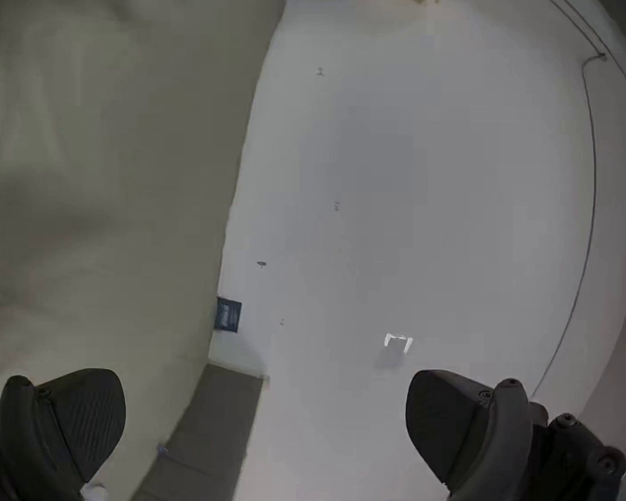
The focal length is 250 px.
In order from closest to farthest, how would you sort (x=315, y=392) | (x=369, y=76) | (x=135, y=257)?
1. (x=135, y=257)
2. (x=369, y=76)
3. (x=315, y=392)

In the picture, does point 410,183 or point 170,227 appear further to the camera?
point 410,183

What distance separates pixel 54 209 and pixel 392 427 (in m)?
1.841

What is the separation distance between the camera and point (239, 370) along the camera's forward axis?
4.090ft

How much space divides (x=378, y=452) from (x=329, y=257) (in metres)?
1.436

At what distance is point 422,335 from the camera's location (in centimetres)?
123.8

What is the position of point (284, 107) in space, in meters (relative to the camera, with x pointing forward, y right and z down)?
(1.067, -0.116, -0.677)

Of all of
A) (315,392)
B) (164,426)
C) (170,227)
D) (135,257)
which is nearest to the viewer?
(135,257)

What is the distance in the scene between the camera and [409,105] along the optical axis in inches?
42.15

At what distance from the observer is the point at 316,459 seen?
1379 millimetres

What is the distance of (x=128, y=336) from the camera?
391 millimetres

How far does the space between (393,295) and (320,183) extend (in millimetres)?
635

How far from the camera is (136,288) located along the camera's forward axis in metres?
0.390

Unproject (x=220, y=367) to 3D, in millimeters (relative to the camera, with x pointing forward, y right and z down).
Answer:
(1160, -461, 614)

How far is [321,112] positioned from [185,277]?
0.935 meters

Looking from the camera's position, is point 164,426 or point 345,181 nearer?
point 164,426

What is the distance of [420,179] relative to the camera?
1.121m

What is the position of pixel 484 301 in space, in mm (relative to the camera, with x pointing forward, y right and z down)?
(1216, 977, 279)

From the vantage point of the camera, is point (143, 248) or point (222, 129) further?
point (222, 129)

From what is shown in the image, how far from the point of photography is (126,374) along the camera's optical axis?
39.1cm

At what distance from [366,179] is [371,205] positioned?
11.9cm

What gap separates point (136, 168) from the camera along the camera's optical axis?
0.991 feet

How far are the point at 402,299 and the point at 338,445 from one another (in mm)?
1067
